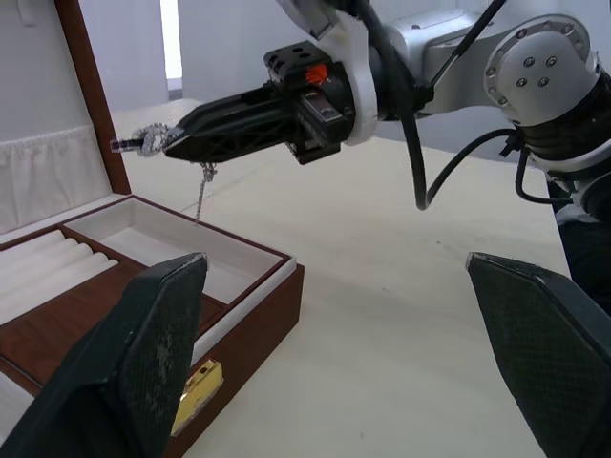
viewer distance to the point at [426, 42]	8.1 inches
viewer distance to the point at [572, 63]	8.0 inches
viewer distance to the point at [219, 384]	7.3 inches
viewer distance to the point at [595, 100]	8.6 inches
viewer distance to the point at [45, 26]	10.5 inches
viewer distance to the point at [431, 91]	8.3 inches
